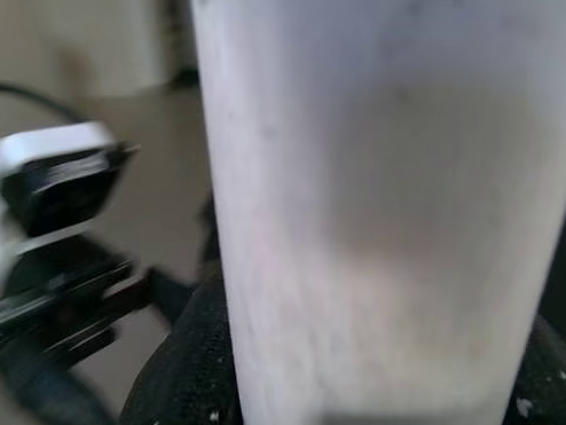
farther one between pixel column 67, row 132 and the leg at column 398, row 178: pixel column 67, row 132
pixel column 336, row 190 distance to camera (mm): 51
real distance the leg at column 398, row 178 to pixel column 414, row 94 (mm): 9
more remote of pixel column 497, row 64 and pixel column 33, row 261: pixel column 33, row 261
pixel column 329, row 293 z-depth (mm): 52
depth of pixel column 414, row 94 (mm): 46
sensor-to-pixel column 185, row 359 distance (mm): 64
